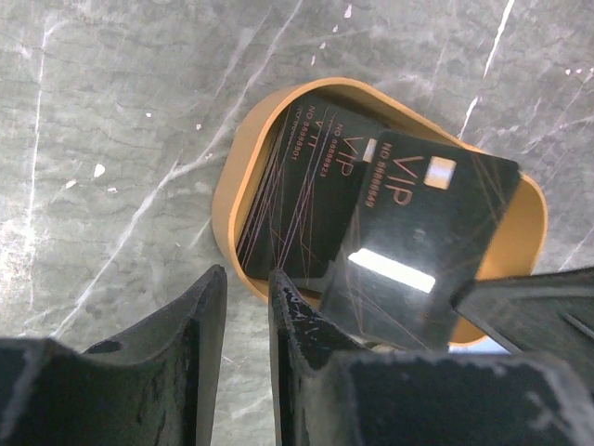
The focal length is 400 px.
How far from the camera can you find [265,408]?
243mm

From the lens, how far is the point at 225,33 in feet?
0.594

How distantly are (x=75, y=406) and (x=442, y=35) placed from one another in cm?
25.2

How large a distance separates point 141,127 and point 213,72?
1.66 inches

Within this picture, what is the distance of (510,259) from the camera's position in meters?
0.255

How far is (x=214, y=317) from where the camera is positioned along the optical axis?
11.6cm

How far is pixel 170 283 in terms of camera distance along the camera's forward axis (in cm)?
19.8

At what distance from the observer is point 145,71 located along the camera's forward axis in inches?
6.69

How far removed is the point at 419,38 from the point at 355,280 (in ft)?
0.473

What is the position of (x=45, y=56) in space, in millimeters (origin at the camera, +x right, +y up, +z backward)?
(-101, 67, -153)

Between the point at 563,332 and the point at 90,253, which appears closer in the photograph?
the point at 563,332

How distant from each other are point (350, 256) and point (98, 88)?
0.128 metres

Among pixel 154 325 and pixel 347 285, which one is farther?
pixel 347 285

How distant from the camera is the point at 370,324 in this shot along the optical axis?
170 mm

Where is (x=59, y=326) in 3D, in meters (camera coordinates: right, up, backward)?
(-0.112, -0.049, -0.179)

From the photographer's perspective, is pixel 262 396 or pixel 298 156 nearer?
pixel 298 156

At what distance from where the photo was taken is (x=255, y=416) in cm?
24.1

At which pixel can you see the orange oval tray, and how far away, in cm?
(228,209), 16.2 cm
